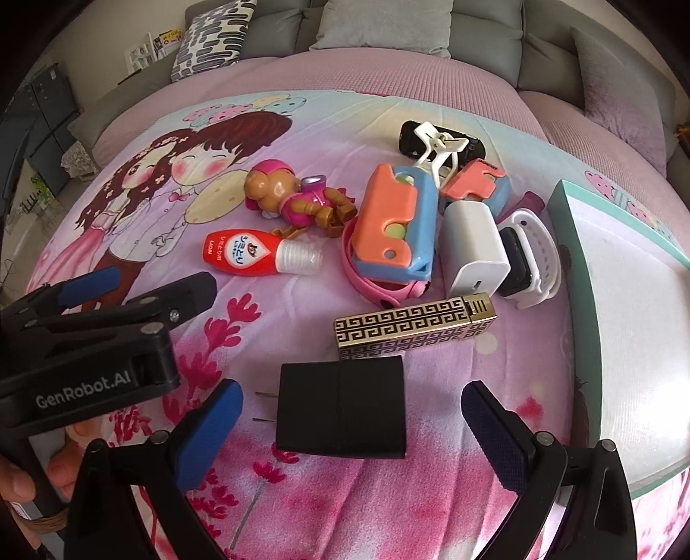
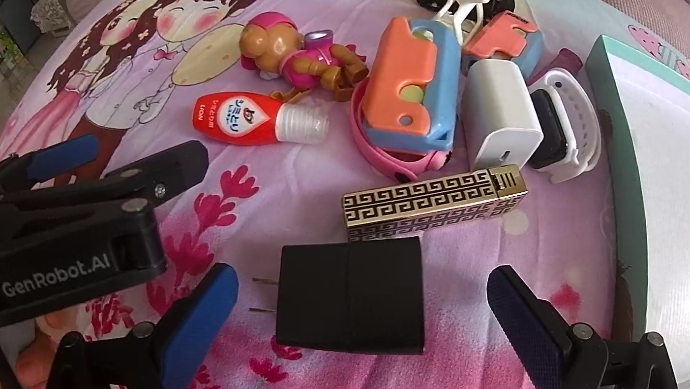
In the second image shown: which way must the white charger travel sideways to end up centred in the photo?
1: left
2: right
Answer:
1
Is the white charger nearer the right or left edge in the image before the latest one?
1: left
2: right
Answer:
2
